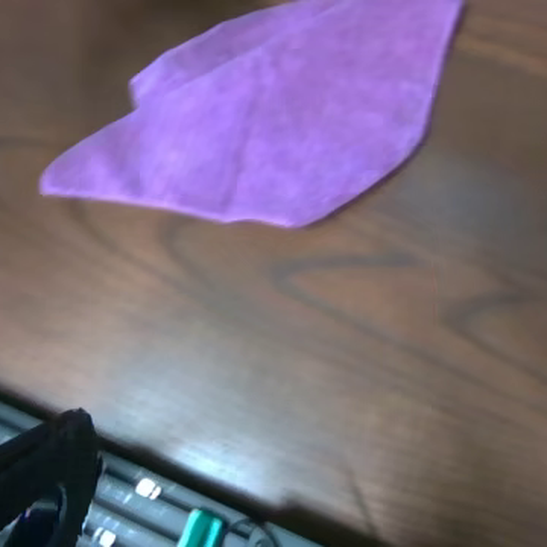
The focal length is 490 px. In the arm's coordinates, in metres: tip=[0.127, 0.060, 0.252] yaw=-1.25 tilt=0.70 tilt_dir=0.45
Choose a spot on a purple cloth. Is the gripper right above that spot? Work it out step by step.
Purple cloth: at (278, 119)
Spot straight below the gripper: (369, 418)
Error right in the image ~ -0.072 m
Error up in the image ~ 0.235 m
Image right, in the arm's axes = (cos(yaw), sin(yaw)) = (cos(-1.25), sin(-1.25)) = (0.315, -0.949)
Image up, in the arm's axes = (-sin(yaw), cos(yaw)) = (0.949, 0.315)
Move = error right * image right + error up * image up = -0.072 * (0.315, -0.949) + 0.235 * (0.949, 0.315) = (0.200, 0.142) m
Goal = tip + move = (0.127, 0.060) + (0.200, 0.142) = (0.327, 0.202) m
Distance to move = sqrt(0.200**2 + 0.142**2) = 0.245 m
Lined up (within 0.02 m)? 0.245 >= 0.02, so no
